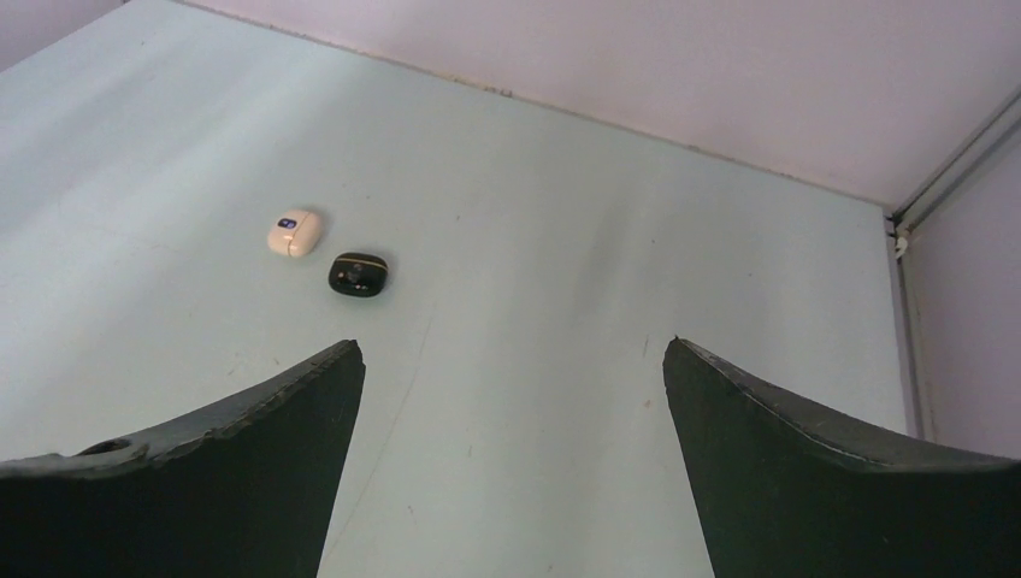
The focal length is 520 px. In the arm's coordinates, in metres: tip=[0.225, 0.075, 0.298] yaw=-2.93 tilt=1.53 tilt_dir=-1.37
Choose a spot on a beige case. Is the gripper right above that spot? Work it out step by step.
Beige case: pixel (295, 231)
Spot straight below the gripper: (484, 551)
Error right in the image ≈ -0.198 m
Error up in the image ≈ 0.282 m
Image right, in the arm's axes = (cos(yaw), sin(yaw)) = (cos(-2.93), sin(-2.93)) = (-0.978, -0.210)
Image up, in the arm's axes = (-sin(yaw), cos(yaw)) = (0.210, -0.978)
Move = error right × image right + error up × image up = -0.198 × (-0.978, -0.210) + 0.282 × (0.210, -0.978) = (0.253, -0.234) m
New position = tip + move = (0.225, 0.075) + (0.253, -0.234) = (0.478, -0.159) m
Length of the move = √(0.253² + (-0.234)²) = 0.345 m
Lined up (within 0.02 m)? 0.345 ≥ 0.02, so no
